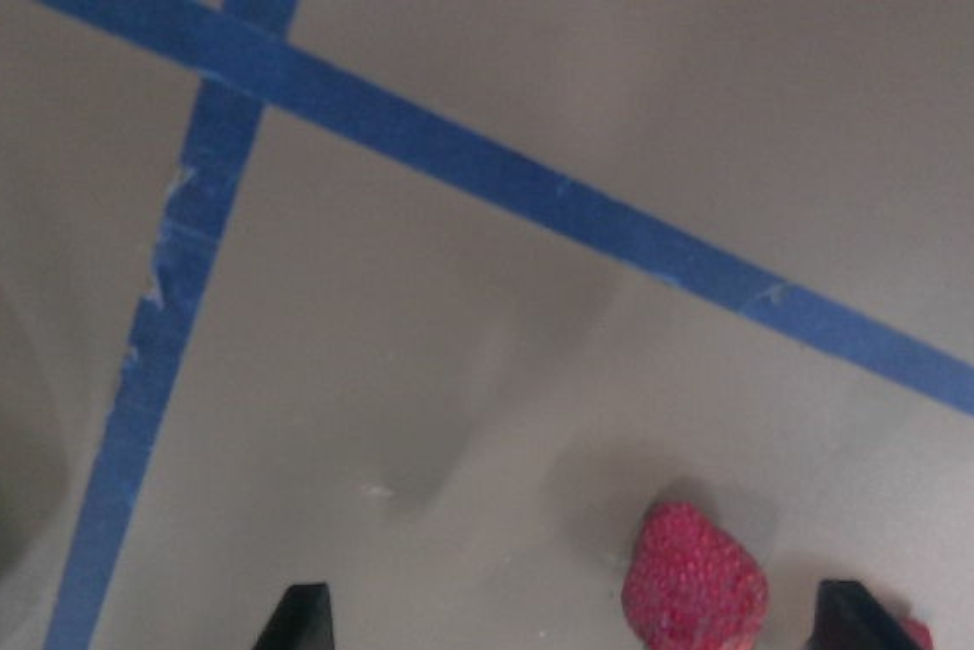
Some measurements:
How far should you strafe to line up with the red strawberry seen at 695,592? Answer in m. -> 0.027 meters to the right.
